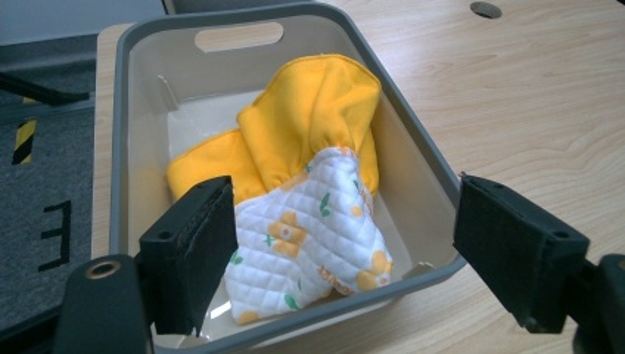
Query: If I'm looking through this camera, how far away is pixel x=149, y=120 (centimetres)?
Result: about 26.2 centimetres
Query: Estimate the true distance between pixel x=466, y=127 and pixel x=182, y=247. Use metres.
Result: about 0.345 metres
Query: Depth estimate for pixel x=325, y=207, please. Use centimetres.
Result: about 19.6 centimetres
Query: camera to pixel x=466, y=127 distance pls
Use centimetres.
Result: about 34.5 centimetres
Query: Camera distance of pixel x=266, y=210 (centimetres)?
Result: about 22.5 centimetres
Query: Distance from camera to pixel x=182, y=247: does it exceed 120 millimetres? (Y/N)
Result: N
